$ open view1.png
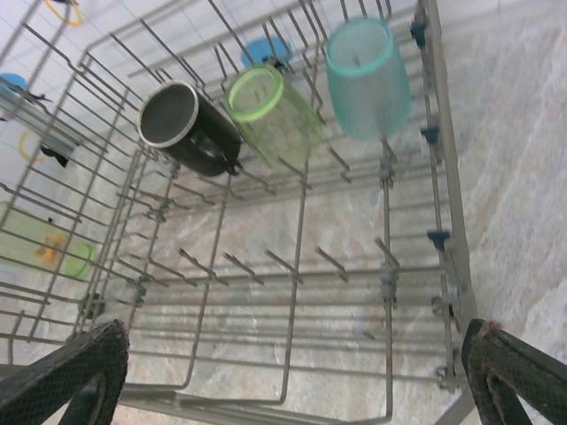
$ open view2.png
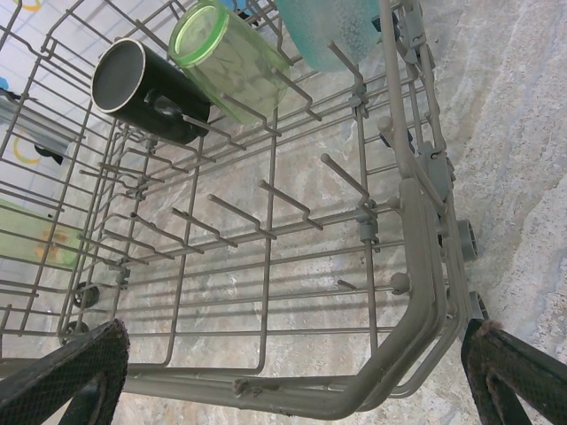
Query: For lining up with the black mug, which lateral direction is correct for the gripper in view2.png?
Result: Left.
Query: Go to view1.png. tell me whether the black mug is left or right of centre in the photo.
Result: Left.
